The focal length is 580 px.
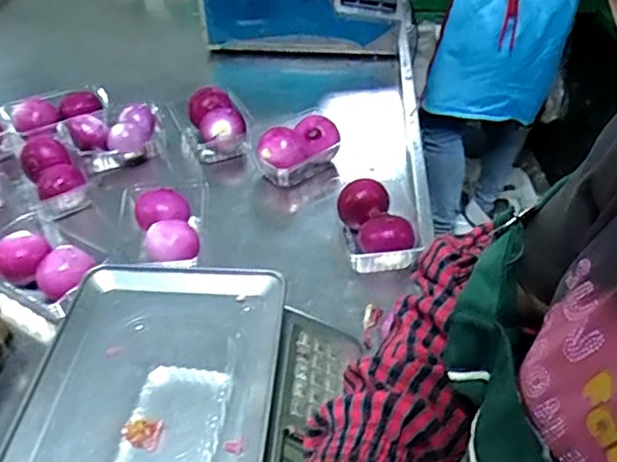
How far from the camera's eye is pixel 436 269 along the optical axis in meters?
0.417

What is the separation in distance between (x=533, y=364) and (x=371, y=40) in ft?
3.898

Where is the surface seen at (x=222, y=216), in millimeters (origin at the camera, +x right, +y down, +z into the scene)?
(-133, -23, 893)

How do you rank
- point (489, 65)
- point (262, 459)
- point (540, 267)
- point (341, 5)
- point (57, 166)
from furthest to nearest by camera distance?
1. point (489, 65)
2. point (341, 5)
3. point (57, 166)
4. point (262, 459)
5. point (540, 267)

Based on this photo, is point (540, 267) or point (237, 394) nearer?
point (540, 267)

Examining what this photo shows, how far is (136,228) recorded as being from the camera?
893 mm

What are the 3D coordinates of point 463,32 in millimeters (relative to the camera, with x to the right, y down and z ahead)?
(427, -548, 1585)

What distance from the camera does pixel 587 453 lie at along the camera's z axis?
24.4cm

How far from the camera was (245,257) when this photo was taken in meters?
0.809

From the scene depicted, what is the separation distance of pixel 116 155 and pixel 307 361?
542mm

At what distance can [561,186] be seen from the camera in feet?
1.157

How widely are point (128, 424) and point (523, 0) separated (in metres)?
1.468

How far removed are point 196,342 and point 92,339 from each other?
10.9 centimetres

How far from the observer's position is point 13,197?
0.975 m

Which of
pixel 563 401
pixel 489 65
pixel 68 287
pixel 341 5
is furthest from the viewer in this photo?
pixel 489 65

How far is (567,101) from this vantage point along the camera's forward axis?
223.3cm

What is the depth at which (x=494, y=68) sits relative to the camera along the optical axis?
1581 mm

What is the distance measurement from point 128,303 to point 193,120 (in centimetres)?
51.9

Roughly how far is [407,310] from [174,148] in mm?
791

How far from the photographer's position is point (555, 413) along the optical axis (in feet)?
0.865

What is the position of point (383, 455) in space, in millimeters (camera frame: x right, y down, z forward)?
(42, 126, 322)

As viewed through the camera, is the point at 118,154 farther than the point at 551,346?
Yes

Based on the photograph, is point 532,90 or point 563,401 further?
point 532,90
